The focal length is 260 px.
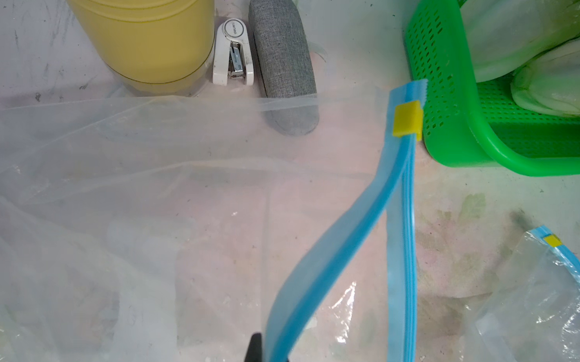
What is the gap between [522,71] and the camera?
35.0cm

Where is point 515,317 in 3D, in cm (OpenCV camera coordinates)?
(25.4, 14.6, 32.3)

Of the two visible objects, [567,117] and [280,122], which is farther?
[567,117]

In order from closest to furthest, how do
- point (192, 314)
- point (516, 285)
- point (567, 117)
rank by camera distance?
point (192, 314) → point (516, 285) → point (567, 117)

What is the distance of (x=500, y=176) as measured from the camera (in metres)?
0.363

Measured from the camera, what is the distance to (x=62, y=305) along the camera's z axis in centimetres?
20.9

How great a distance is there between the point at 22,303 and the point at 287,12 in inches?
14.25

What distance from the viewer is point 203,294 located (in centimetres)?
24.2

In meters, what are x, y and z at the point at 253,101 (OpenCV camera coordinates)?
(-0.042, -0.082, 0.293)

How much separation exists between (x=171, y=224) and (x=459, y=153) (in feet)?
1.001

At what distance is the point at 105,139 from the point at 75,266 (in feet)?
0.374

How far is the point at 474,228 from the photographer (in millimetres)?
338

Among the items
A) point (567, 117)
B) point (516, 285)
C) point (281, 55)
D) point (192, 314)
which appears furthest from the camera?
point (567, 117)

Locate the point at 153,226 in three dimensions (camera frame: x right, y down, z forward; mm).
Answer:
(-132, 41, 242)

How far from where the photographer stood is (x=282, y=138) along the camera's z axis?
0.965 feet

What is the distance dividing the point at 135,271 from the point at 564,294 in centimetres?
48.2

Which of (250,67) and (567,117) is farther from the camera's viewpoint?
(567,117)

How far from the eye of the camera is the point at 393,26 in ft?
1.220

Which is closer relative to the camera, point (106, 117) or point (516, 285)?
point (106, 117)

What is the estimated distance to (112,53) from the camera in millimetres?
196

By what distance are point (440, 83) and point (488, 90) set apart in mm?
137

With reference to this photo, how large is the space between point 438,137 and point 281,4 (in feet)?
0.729

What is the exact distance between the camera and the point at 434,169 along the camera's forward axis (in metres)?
0.339
